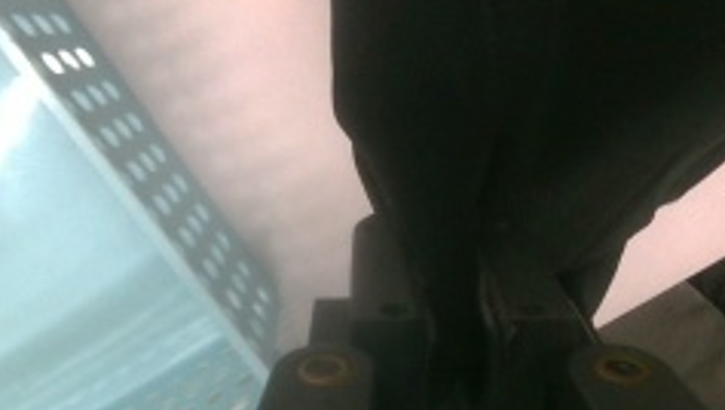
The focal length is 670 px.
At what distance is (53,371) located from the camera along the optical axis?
0.324m

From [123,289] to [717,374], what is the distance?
1.408 feet

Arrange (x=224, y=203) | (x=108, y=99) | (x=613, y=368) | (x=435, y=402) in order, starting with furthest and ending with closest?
1. (x=224, y=203)
2. (x=108, y=99)
3. (x=435, y=402)
4. (x=613, y=368)

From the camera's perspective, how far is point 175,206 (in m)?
0.249

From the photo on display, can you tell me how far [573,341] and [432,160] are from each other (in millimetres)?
56

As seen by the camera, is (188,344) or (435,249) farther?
(188,344)

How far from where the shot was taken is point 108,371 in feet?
1.066

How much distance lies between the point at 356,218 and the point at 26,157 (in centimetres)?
14.7

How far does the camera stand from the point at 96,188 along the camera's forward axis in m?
0.296

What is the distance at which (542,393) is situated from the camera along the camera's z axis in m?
0.078

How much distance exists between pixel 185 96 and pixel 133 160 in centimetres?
6.0

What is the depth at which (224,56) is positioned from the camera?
281mm

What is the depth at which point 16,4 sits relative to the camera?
0.217 metres

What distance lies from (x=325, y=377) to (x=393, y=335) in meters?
0.013

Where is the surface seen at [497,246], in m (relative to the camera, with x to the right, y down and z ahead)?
(0.021, 0.007, 0.104)

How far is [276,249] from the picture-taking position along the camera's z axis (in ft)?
1.011

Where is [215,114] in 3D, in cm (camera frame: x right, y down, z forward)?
(-6.3, -3.9, 28.8)

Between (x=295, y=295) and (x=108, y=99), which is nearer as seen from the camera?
(x=108, y=99)

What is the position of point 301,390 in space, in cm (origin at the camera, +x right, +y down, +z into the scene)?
(-0.6, 1.9, 6.8)

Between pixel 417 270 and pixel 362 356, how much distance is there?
0.025 meters

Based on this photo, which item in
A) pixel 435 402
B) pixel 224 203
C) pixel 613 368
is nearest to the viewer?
pixel 613 368

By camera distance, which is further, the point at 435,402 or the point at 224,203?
the point at 224,203

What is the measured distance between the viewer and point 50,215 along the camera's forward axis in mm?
300
